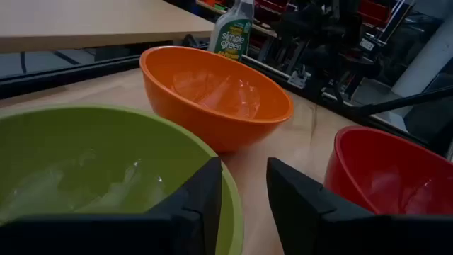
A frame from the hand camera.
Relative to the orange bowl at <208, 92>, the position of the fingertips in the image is lower.
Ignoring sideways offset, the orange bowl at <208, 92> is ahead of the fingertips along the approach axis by 31.2 centimeters.
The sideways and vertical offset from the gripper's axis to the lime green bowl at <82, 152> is 14.1 centimeters left and 3.3 centimeters down.
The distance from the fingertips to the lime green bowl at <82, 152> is 16.9 centimeters.
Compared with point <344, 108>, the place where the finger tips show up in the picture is lower.
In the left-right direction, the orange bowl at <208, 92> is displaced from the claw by 4.7 centimeters left.
